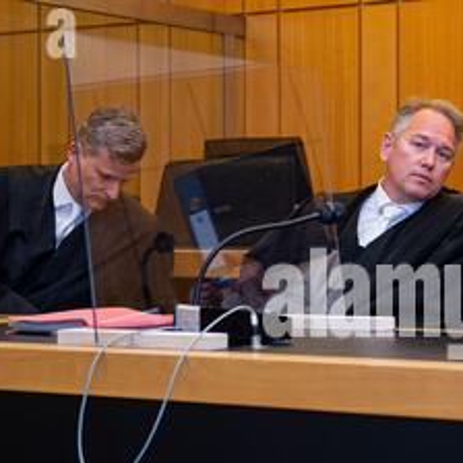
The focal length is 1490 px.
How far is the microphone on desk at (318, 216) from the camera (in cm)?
215.2
